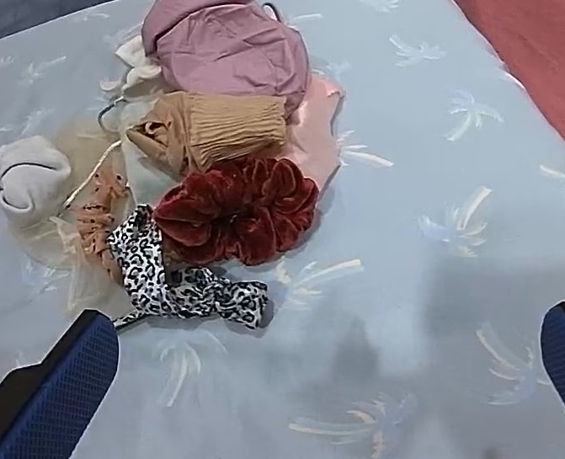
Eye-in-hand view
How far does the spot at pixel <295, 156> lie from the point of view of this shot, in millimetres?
298

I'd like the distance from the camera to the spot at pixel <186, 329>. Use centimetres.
27.0

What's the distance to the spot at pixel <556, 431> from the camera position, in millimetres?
205

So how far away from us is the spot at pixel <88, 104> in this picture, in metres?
0.409

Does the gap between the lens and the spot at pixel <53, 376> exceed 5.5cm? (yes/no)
yes

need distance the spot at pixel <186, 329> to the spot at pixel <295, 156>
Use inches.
4.6

